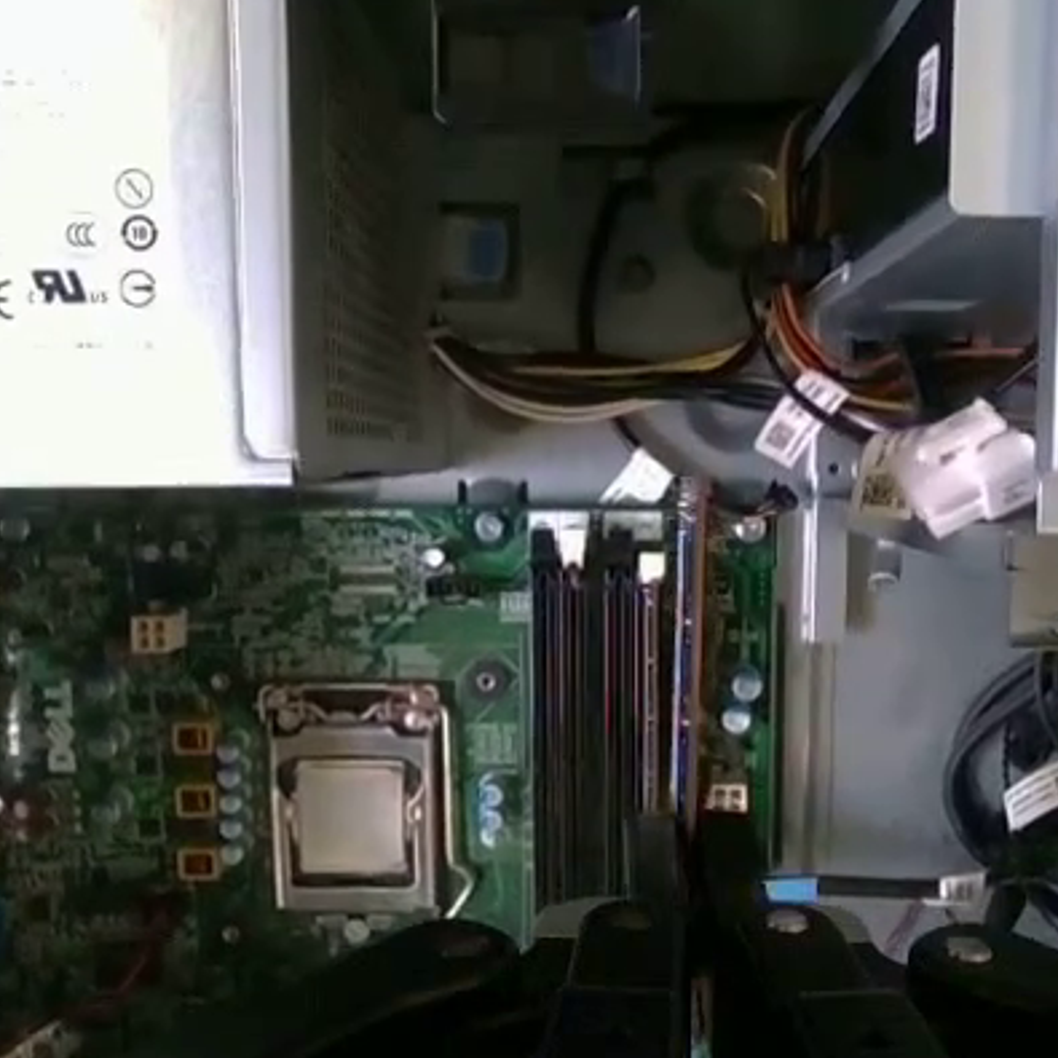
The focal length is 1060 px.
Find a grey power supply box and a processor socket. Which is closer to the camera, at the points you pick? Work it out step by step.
Grey power supply box: at (89, 220), depth ≈ 14.6 cm
Processor socket: at (357, 748), depth ≈ 29.6 cm
Compare the depths: 14.6 < 29.6
Closer: grey power supply box
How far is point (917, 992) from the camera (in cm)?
11.1
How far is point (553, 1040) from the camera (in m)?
0.093
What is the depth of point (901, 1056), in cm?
9.0
